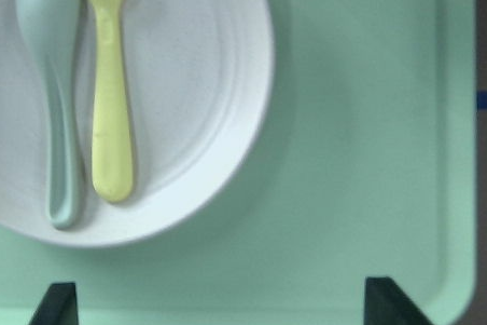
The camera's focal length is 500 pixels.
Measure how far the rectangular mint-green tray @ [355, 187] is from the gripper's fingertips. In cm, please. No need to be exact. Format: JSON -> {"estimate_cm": 14}
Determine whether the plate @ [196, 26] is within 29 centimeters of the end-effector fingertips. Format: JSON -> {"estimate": true}
